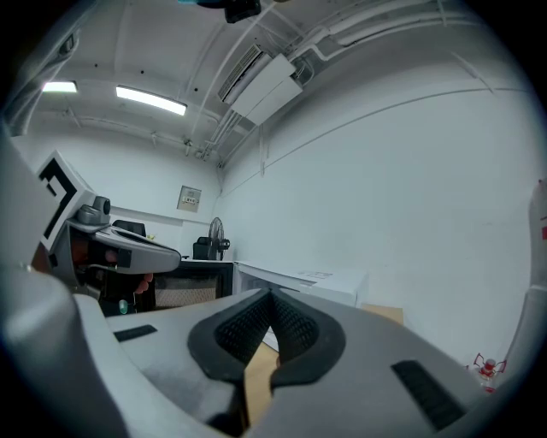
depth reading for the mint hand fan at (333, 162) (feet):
Not in view.
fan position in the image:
(214, 232)
